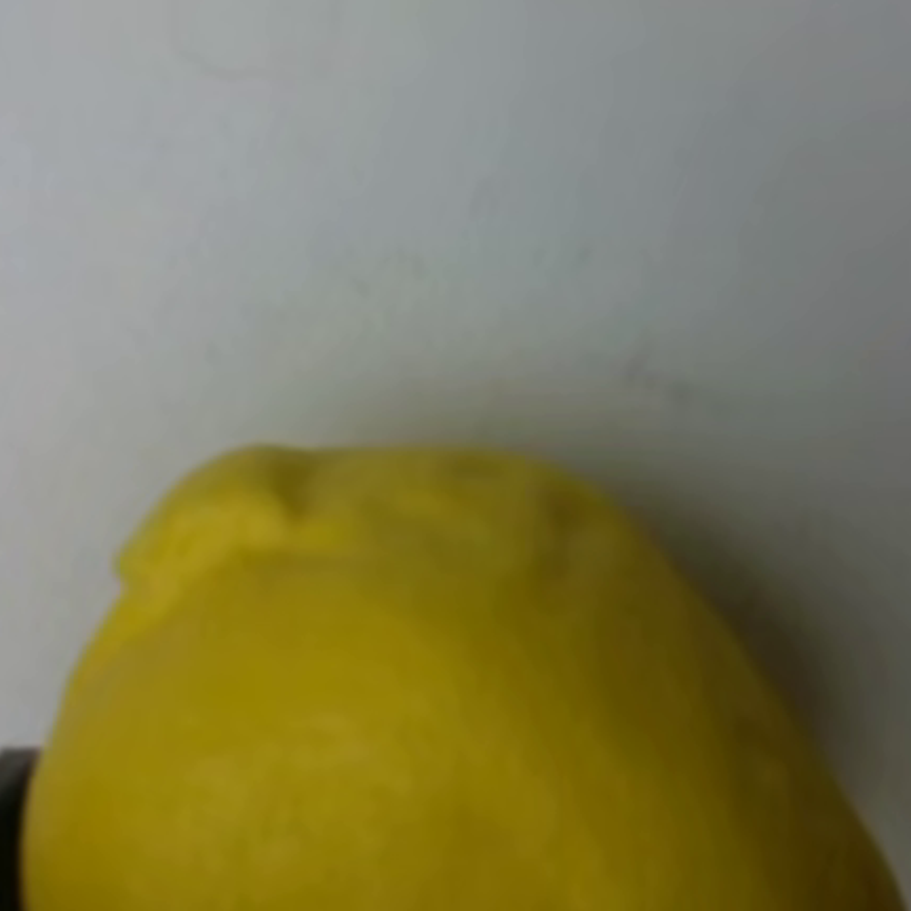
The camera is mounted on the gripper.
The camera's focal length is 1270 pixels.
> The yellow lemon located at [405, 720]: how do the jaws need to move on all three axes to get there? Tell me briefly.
Head 1.2 cm left, 3.1 cm up and 3.2 cm back.
